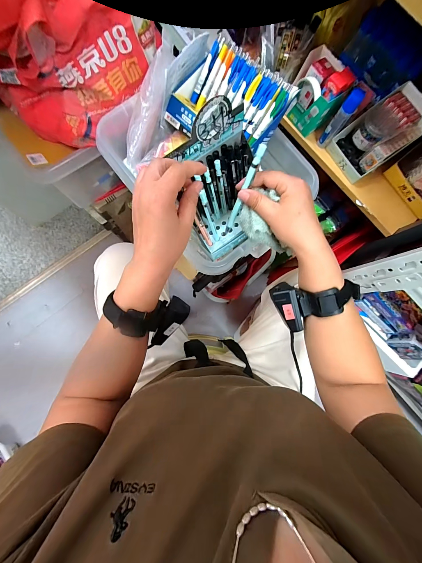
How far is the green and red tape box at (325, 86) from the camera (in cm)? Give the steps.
Opposite edges: (337, 59), (294, 127)
Real size ≈ 17.7 cm
Size in the image = √((337 - 294)² + (127 - 59)²) = 80 px
Focal length ≈ 230 px
Distance = focal length · real size / size in the image = 230 · 17.7 / 80 = 50.9 cm
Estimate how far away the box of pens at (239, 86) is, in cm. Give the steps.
Opposite edges: (186, 78), (269, 138)
Real size ≈ 17.9 cm
Size in the image = √((269 - 186)² + (138 - 78)²) = 102 px
Distance = focal length · real size / size in the image = 230 · 17.9 / 102 = 40.4 cm
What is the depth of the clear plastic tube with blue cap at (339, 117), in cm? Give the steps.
Opposite edges: (362, 89), (321, 147)
Real size ≈ 15.1 cm
Size in the image = √((362 - 321)² + (147 - 89)²) = 71 px
Distance = focal length · real size / size in the image = 230 · 15.1 / 71 = 48.9 cm
